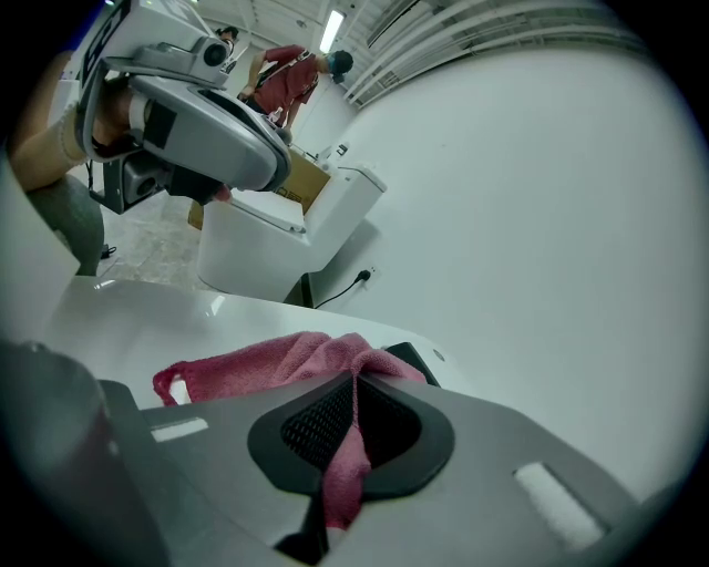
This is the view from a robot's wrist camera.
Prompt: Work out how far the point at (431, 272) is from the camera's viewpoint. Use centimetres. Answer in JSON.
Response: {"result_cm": 43.1}

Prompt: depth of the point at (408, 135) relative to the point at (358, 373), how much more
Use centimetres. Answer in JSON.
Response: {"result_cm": 69.2}

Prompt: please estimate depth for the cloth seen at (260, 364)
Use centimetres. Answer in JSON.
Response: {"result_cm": 10.8}

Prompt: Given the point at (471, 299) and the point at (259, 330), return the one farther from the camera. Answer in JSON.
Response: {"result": "point at (471, 299)"}

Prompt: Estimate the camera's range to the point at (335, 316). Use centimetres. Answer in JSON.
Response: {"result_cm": 18.3}

